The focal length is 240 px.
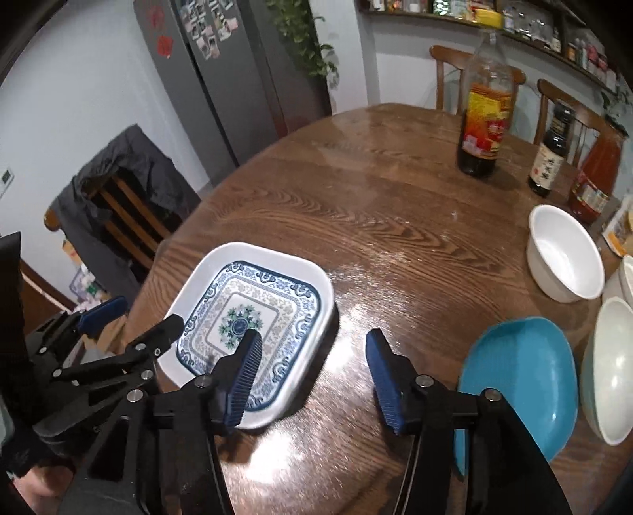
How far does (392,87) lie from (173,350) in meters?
1.491

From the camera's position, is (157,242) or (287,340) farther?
(157,242)

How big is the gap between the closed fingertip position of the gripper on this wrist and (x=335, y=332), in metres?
0.074

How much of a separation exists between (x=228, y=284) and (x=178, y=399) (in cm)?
17.2

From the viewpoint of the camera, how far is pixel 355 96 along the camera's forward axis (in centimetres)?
105.6

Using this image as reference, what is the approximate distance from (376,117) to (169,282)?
47.7 centimetres

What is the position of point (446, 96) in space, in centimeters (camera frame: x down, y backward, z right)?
(-83.1, -81.1, 62.8)

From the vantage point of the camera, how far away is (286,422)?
0.163 metres

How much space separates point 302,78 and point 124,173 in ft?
3.059

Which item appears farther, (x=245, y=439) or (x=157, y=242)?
(x=157, y=242)

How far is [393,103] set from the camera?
0.464m

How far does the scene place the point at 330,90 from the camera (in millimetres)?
1089

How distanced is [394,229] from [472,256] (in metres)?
0.090

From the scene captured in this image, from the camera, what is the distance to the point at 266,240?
273 mm

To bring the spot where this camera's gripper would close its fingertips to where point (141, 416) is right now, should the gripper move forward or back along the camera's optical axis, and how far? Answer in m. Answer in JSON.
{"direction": "back", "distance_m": 0.075}

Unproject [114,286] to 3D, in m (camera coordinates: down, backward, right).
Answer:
(0.050, -0.609, -0.660)

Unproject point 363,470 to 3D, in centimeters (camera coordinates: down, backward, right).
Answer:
(14.5, -13.3, 3.6)

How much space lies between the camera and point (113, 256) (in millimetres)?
593

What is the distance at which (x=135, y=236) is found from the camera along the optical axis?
682 mm

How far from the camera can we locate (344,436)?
5.93 inches

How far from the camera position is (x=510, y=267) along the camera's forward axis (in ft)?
0.645

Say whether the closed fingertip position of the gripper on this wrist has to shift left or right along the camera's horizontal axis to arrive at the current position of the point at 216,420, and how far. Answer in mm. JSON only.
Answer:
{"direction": "left", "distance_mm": 33}

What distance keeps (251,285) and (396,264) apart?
0.140 metres

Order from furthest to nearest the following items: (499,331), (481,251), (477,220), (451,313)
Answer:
(477,220)
(481,251)
(451,313)
(499,331)

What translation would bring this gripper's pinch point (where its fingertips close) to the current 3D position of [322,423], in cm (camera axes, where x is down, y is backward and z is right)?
(7.9, -3.0, 0.5)

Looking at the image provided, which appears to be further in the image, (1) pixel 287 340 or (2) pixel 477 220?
(2) pixel 477 220

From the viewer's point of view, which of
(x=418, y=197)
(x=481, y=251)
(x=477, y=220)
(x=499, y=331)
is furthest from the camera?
(x=418, y=197)
